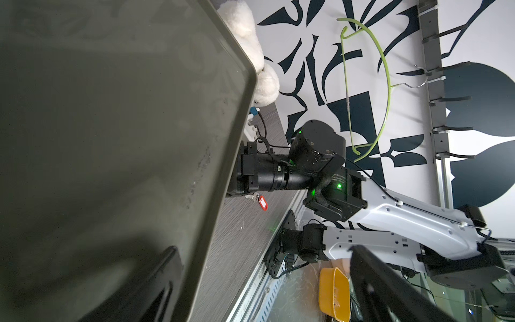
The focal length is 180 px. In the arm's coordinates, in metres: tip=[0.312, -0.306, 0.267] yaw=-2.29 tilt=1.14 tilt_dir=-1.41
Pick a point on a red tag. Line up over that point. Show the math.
Red tag: at (261, 200)
Spot straight below the gripper: (210, 248)
Gap right in the picture ≈ 0.338 m
Gap up in the picture ≈ 0.058 m
Picture right, in the arm's axes = (cos(yaw), sin(yaw)) = (cos(-2.29), sin(-2.29)) = (-0.659, -0.752)
Picture up, in the arm's axes = (-sin(yaw), cos(yaw)) = (0.752, -0.659)
Move = gap right * picture right + gap up * picture up = 0.338 * (-0.659, -0.752) + 0.058 * (0.752, -0.659) = (-0.179, -0.292) m
Goal = tip + move = (0.312, -0.306) + (-0.179, -0.292) = (0.133, -0.598) m
Distance to move = sqrt((-0.179)^2 + (-0.292)^2) = 0.342 m
Lined up already (within 0.02 m)? 0.342 >= 0.02, so no
